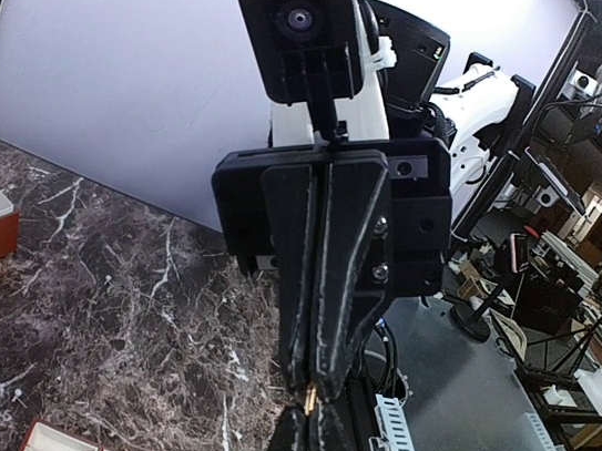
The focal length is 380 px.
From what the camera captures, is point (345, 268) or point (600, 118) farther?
point (600, 118)

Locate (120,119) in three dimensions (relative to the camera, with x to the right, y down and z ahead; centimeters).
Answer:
(-31.4, -18.4, 59.3)

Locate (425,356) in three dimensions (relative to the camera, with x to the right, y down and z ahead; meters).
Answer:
(0.211, 0.223, 0.601)

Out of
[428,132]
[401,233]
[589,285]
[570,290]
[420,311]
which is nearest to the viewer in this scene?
[401,233]

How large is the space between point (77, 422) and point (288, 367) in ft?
0.938

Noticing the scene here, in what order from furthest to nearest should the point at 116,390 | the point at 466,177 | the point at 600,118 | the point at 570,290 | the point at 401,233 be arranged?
1. the point at 570,290
2. the point at 600,118
3. the point at 466,177
4. the point at 116,390
5. the point at 401,233

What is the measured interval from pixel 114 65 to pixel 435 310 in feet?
2.555

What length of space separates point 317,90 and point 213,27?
0.513 m

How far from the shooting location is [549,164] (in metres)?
0.614

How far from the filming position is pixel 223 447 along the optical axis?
1.032 ft

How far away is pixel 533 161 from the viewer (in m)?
0.637

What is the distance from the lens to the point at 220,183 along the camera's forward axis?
0.501ft

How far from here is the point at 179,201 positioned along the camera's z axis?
2.219 ft

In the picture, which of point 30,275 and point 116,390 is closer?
point 116,390

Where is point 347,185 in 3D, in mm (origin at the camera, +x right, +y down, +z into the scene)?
(16, -13, 128)

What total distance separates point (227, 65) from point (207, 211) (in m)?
0.266

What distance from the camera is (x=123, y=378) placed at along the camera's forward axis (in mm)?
324

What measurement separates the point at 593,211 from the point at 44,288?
5681 millimetres

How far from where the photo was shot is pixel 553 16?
532mm

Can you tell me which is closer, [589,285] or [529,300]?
[529,300]

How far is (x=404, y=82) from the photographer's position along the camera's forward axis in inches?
7.69

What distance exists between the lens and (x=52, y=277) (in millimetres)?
371

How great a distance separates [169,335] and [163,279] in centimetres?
9.4
